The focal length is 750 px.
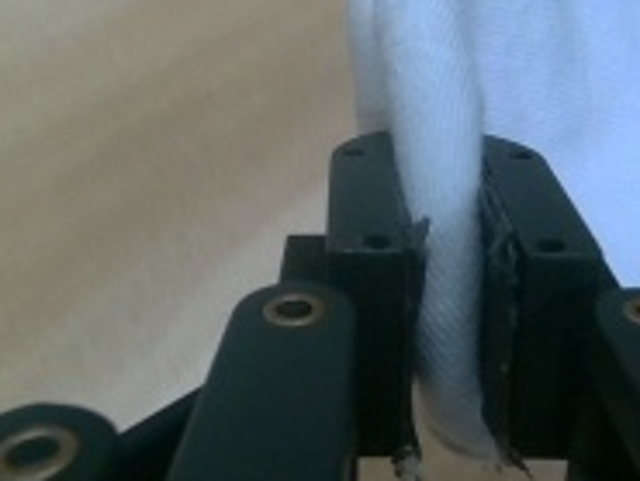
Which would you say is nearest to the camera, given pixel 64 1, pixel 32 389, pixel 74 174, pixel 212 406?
pixel 212 406

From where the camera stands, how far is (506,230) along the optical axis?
0.09m

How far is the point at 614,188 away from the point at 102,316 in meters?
0.10

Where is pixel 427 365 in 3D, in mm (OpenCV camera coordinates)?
(14, 16, 94)

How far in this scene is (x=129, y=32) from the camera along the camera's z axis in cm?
19.0

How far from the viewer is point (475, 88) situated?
105mm

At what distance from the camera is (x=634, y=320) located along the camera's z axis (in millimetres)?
71

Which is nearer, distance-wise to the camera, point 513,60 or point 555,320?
point 555,320

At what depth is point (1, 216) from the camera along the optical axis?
0.546 ft

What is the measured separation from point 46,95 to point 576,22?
0.395ft

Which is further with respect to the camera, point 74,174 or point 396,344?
point 74,174

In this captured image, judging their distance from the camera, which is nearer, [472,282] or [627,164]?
[472,282]

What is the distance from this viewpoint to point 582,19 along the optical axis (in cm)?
13.6

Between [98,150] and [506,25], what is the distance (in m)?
0.10

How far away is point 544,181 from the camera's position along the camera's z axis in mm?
94

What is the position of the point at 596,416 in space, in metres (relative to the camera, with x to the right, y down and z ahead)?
(0.028, 0.018, 0.075)

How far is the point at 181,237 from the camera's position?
166mm

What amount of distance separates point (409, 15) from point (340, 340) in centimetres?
5.7

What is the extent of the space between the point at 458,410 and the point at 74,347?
0.09 m

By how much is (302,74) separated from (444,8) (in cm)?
8.0

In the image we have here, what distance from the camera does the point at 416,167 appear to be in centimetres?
9.9

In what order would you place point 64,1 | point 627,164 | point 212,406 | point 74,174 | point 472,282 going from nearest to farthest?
1. point 212,406
2. point 472,282
3. point 627,164
4. point 74,174
5. point 64,1

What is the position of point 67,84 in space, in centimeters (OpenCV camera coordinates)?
(-5.9, -3.7, 18.2)
